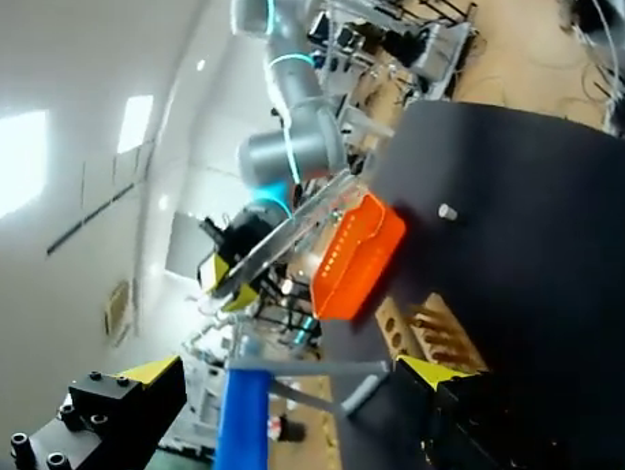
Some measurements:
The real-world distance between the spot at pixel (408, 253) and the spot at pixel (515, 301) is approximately 27.2 centimeters.
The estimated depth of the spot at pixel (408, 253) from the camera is 54.1 centimeters.
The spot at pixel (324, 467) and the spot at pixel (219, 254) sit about 226.1 centimeters from each other.
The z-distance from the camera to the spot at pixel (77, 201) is 196.4 centimeters.
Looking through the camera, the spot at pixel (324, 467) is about 170.8 centimeters away.
